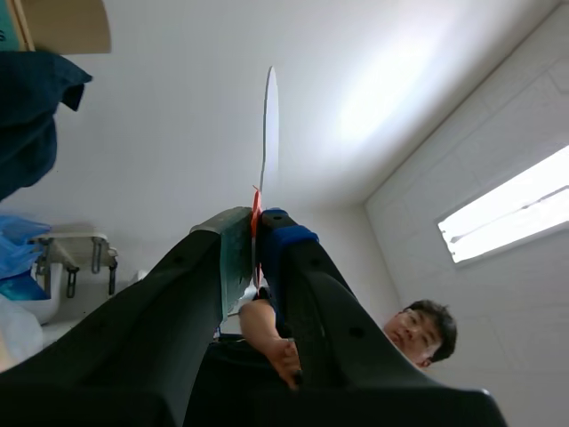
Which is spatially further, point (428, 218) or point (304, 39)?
point (428, 218)

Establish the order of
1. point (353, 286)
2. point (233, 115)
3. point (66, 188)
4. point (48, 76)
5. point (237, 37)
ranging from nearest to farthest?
point (48, 76), point (237, 37), point (233, 115), point (66, 188), point (353, 286)

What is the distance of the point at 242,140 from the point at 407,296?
1.64 meters

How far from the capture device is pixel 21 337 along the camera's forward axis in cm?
163.2

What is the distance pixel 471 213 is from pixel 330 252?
44.30 inches

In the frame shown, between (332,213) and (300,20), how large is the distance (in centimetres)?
181.1

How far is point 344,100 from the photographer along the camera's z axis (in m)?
1.49

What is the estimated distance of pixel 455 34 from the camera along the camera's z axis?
127.4 centimetres

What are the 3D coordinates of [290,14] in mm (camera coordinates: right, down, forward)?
(1, -596, 1044)

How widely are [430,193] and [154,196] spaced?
155.7 cm

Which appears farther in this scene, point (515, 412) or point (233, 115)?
point (515, 412)

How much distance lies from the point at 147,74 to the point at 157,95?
0.10 metres

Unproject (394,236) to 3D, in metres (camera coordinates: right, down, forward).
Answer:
(0.744, 0.175, 2.481)

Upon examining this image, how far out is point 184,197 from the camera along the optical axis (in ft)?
6.31

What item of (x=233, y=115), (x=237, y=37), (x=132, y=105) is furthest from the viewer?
(x=233, y=115)

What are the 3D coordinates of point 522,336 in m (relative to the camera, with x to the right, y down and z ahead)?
(1.069, 0.575, 1.578)

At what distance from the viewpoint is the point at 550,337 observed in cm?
144.3

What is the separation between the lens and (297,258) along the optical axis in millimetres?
93

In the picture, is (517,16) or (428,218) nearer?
(517,16)

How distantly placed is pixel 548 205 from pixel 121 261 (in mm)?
2422

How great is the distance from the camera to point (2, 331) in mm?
1494

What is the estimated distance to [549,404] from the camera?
1506 millimetres

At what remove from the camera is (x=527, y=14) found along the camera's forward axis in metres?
1.26
